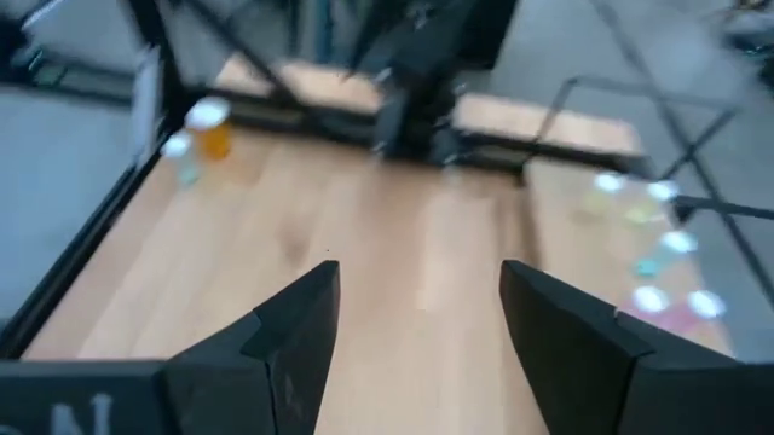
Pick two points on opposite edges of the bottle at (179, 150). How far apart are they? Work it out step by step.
True span ≈ 6.5 cm
Edge pixels: (171, 135), (196, 178)
Span in the image = √((196 − 171)² + (178 − 135)²) = 50 px
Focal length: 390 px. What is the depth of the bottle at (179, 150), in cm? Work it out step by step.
Depth = focal length × true span ÷ span in the image = 390 × 6.5 ÷ 50 = 50.7 cm
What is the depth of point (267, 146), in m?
0.581
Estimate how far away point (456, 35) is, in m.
0.465
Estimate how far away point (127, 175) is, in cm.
51.0
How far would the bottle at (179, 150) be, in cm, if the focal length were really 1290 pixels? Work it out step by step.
Depth = focal length × true span ÷ span in the image = 1290 × 6.5 ÷ 50 = 167.7 cm
